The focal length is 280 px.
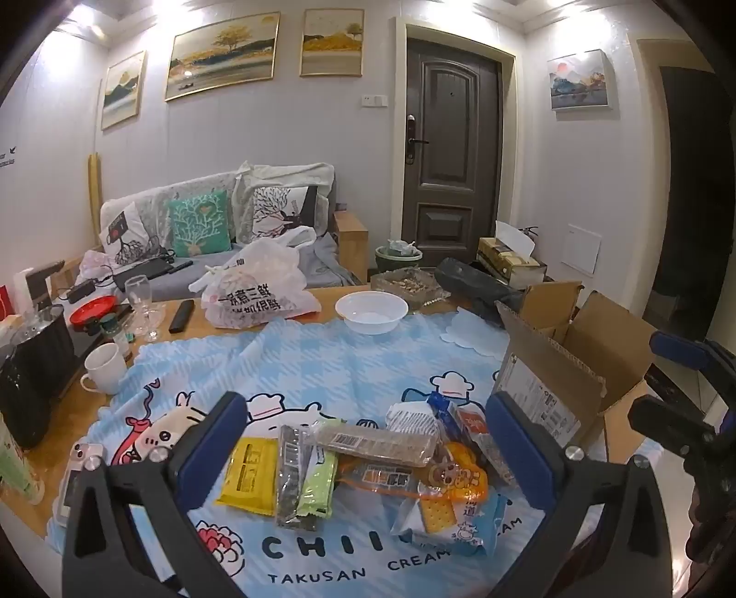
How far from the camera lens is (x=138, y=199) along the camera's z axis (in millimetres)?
1331

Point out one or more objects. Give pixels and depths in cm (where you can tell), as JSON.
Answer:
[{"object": "white shopping bag", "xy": [260, 285], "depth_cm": 47.7}, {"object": "grey sofa", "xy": [198, 271]}, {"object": "white bowl", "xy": [371, 313], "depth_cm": 59.1}, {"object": "dark door", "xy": [453, 152], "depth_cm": 189.3}, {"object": "blue cartoon cloth", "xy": [322, 368], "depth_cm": 44.1}]

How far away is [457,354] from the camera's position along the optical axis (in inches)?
18.82

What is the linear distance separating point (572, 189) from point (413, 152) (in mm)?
1196

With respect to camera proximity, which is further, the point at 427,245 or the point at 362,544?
the point at 427,245

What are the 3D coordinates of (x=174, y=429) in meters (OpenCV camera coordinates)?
(-0.260, 0.159, 0.290)

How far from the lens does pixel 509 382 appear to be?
1.057 ft

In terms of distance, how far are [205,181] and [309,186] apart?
671mm

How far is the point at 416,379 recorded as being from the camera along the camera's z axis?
421 mm

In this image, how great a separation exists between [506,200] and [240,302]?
2.23 meters

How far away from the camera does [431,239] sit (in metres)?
2.20

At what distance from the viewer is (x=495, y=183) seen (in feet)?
6.74

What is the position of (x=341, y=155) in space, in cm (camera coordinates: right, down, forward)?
(-16.5, -99.6, 160.5)

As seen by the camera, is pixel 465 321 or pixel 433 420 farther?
pixel 465 321

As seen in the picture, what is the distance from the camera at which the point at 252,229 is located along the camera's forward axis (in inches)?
59.11

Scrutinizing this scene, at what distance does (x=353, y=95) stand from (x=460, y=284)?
63.42 inches

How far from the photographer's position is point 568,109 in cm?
117.9

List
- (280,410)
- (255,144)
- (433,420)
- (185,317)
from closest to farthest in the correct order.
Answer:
(433,420) → (280,410) → (185,317) → (255,144)
